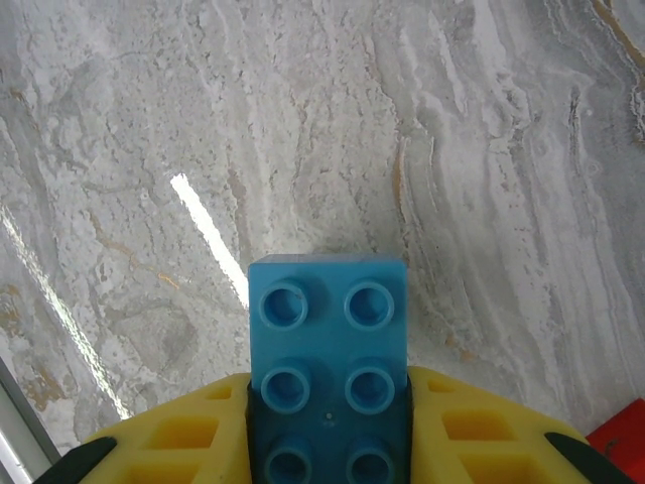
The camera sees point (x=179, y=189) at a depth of 14.5 cm.
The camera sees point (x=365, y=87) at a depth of 13.0 cm.
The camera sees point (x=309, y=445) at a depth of 7.8 cm.
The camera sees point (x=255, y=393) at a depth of 7.9 cm.
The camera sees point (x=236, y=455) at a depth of 6.7 cm.
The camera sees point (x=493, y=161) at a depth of 12.6 cm.
